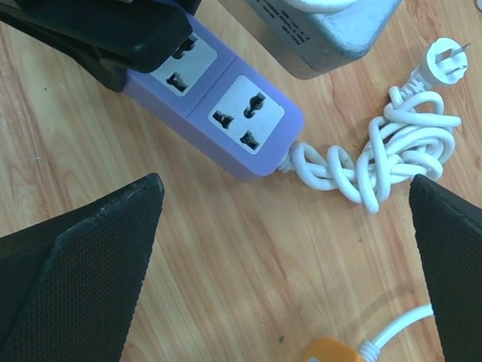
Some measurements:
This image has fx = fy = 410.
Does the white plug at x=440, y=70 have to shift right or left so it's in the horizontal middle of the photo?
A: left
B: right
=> A: left
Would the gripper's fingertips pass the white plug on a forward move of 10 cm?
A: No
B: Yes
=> A: No
